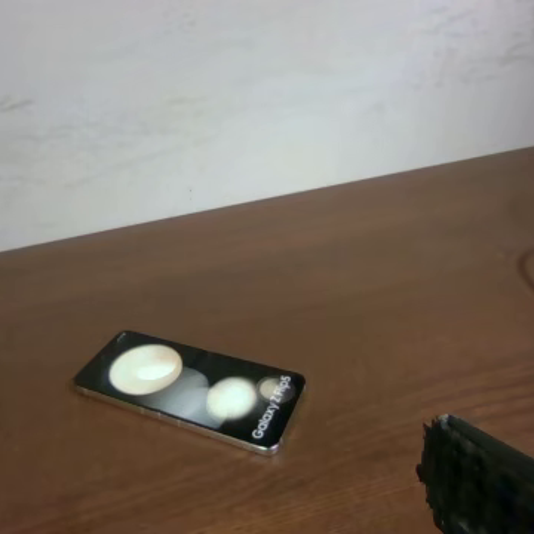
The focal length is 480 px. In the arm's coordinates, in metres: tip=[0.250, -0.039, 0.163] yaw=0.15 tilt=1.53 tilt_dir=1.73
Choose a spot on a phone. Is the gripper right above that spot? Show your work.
Phone: pixel (229, 398)
Spot straight below the gripper: below the image
Gap right in the image ≈ -0.007 m
Gap up in the image ≈ 0.182 m
Image right, in the arm's axes = (cos(yaw), sin(yaw)) = (cos(0.15), sin(0.15)) = (0.989, 0.149)
Image up, in the arm's axes = (-sin(yaw), cos(yaw)) = (-0.149, 0.989)
Move = gap right × image right + gap up × image up = -0.007 × (0.989, 0.149) + 0.182 × (-0.149, 0.989) = (-0.034, 0.179) m
Target = tip + move = (0.250, -0.039) + (-0.034, 0.179) = (0.216, 0.140) m
Distance to move = √((-0.034)² + 0.179²) = 0.182 m
Lined up (within 0.02 m)? 0.182 ≥ 0.02, so no
